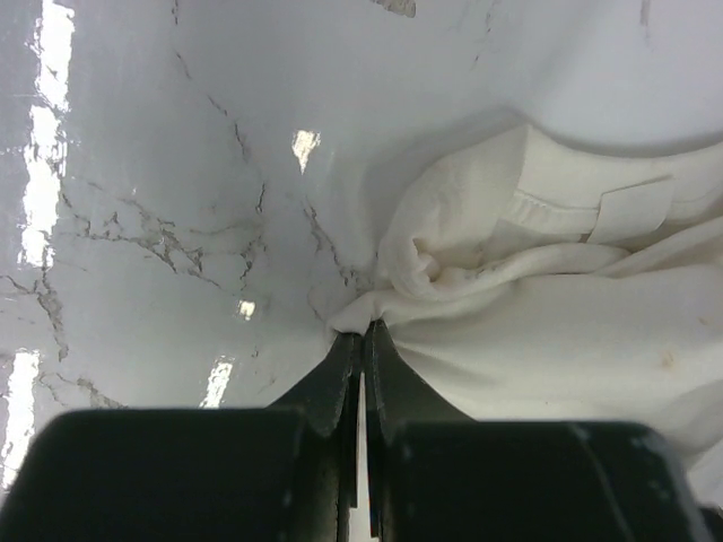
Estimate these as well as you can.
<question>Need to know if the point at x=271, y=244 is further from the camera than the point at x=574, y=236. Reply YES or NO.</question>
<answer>NO.</answer>
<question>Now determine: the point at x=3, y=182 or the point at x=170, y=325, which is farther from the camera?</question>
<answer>The point at x=170, y=325.</answer>
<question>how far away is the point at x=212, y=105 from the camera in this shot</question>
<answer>97 mm.</answer>
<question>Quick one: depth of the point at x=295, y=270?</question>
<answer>130 mm.</answer>
